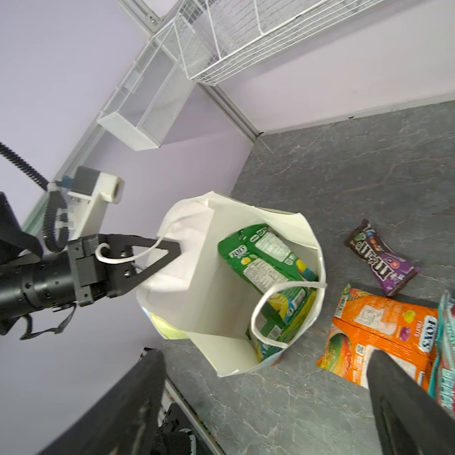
Q: How far apart sideways are the gripper tips and the brown-purple packet at (394, 270), and in what direction? A rough figure will do. Answer in a sentence.
A: The left/right gap between the gripper fingers and the brown-purple packet at (394, 270) measures 0.20 metres to the right.
Q: In this image, is the green packet at (254, 251) less than 0.4 metres from the tips of the fingers? Yes or no?
A: Yes
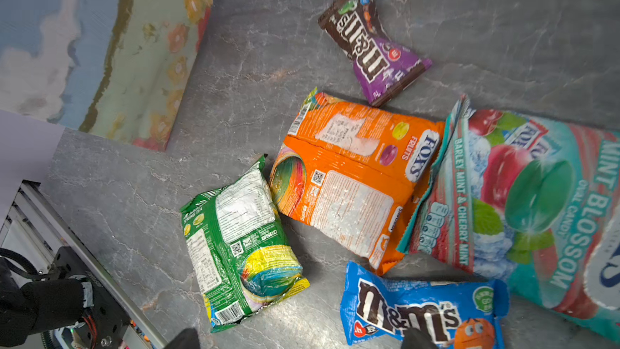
Q: How far apart sideways are the gripper tips and the green packet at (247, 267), and in what direction? A rough figure will do. Answer in a sentence.
A: The left/right gap between the gripper fingers and the green packet measures 0.05 metres to the left.
Q: In this image, is the orange pouch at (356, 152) less than 0.4 metres from the tips of the fingers? Yes or no?
A: Yes
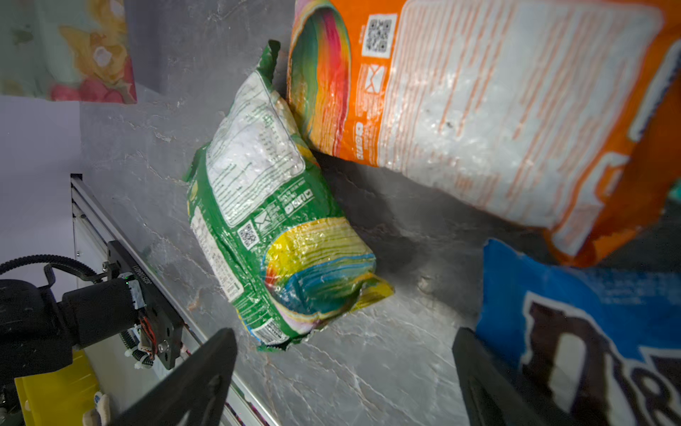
Q: How far apart sideways are the gripper tips and the orange pouch, and in what direction? A rough figure will do. Answer in a sentence.
A: The left/right gap between the gripper fingers and the orange pouch measures 0.04 metres to the right.
Q: In this image, is the green packet less than 0.07 metres from the tips of the fingers? Yes or no?
A: Yes
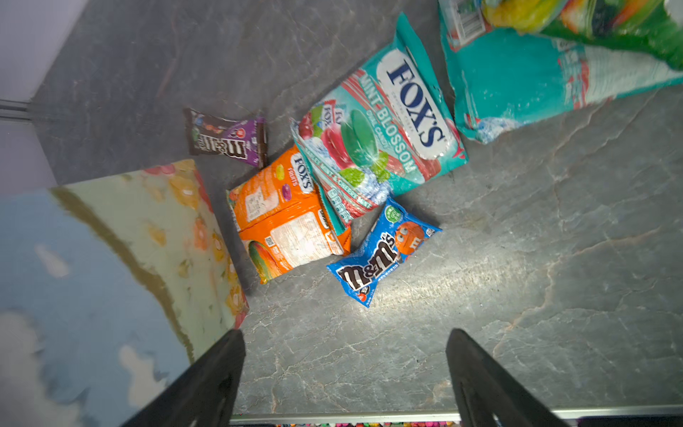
Q: How far apart sideways are the gripper tips and the orange pouch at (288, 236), and in what direction? A rough figure will do. Answer in a sentence.
A: The left/right gap between the gripper fingers and the orange pouch measures 0.07 metres to the left.
